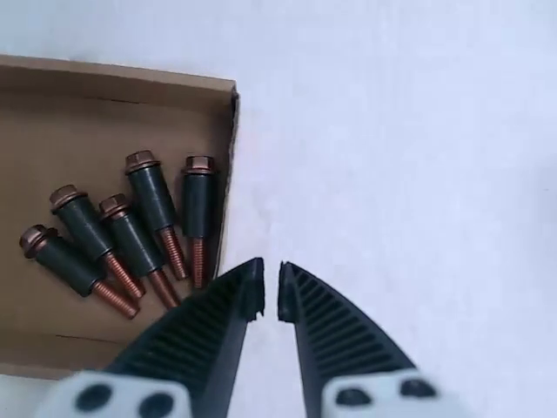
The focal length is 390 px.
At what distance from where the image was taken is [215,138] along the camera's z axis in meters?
0.223

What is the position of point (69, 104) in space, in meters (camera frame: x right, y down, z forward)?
(-0.122, -0.058, 0.220)

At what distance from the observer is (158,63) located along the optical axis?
22.2cm

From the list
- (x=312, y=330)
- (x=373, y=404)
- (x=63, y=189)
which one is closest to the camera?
(x=373, y=404)

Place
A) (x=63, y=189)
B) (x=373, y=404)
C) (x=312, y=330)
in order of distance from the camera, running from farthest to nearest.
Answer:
(x=63, y=189), (x=312, y=330), (x=373, y=404)

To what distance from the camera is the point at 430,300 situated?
0.748ft

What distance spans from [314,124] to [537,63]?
13.1cm

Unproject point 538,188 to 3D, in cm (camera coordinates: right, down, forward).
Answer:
(14.4, -1.2, 22.6)

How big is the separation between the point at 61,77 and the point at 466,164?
8.54 inches

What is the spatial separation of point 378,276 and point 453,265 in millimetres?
44

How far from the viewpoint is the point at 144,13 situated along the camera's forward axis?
221 millimetres

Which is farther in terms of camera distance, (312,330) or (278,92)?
(278,92)

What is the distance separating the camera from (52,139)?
0.727ft

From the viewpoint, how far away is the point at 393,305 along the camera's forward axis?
0.749 feet

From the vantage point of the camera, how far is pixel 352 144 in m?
0.225

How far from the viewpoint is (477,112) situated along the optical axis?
22.4cm

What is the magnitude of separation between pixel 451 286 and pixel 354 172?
8.7 centimetres

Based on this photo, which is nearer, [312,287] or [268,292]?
[312,287]

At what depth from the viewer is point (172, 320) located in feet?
0.320

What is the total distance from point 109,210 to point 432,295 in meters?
0.186

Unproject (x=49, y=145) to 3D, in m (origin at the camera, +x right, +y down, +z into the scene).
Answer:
(-0.134, -0.036, 0.222)

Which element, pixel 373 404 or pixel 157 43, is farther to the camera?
pixel 157 43

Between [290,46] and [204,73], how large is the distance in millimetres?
50
